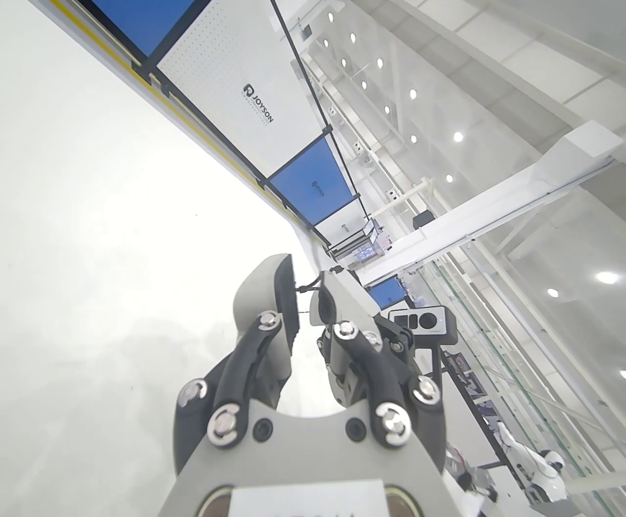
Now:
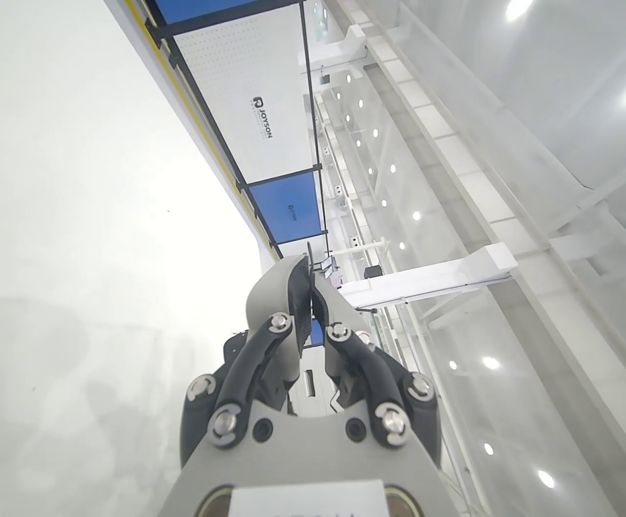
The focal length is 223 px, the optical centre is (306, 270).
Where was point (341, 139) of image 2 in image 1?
[343, 90]
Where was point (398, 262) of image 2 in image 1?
[450, 198]
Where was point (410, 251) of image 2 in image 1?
[461, 181]
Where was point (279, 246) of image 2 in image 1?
[316, 227]
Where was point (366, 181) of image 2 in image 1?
[385, 124]
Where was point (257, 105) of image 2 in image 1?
[249, 93]
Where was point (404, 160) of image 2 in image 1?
[424, 78]
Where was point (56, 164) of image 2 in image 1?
[77, 196]
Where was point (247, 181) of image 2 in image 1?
[266, 175]
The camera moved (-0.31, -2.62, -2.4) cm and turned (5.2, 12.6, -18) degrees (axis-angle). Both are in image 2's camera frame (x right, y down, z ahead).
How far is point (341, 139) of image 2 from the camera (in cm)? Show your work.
Match in image 1: (343, 90)
Lens distortion: small
Without the rotation = (343, 90) rotated by (-5.2, -12.6, 18) degrees = (339, 137)
Disparity in x = 339 − 341 = -2 px, too small to triangulate
Depth ≈ 599.7 cm
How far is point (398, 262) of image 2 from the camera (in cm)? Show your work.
Match in image 1: (450, 198)
Lens distortion: small
Without the rotation = (450, 198) rotated by (-5.2, -12.6, 18) degrees = (397, 261)
Disparity in x = 397 − 398 = -1 px, too small to triangulate
Depth ≈ 516.6 cm
